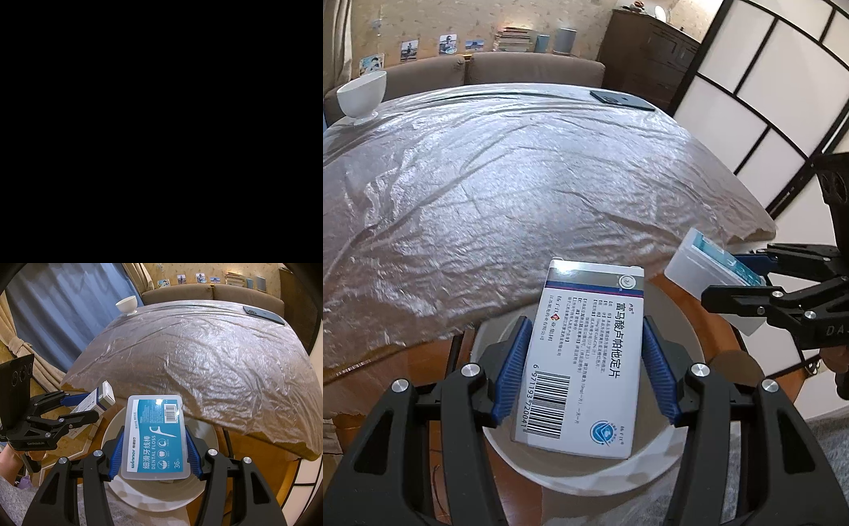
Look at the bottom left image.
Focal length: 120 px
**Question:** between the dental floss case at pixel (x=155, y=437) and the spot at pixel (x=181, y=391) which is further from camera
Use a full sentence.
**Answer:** Measured from the camera, the farther of the dental floss case at pixel (x=155, y=437) and the spot at pixel (x=181, y=391) is the spot at pixel (x=181, y=391).

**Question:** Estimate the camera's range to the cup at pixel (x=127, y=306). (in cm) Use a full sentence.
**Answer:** Relative to the camera, the cup at pixel (x=127, y=306) sits at a depth of 36.4 cm.

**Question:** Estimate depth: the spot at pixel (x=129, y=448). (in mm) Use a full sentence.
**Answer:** The distance from the camera to the spot at pixel (x=129, y=448) is 102 mm.

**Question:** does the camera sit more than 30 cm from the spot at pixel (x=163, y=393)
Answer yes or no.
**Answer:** No.

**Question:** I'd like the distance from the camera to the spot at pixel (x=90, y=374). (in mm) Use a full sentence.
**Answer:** Measured from the camera, the spot at pixel (x=90, y=374) is 269 mm away.

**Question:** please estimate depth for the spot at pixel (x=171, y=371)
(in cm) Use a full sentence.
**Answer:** The distance from the camera to the spot at pixel (x=171, y=371) is 19.0 cm.

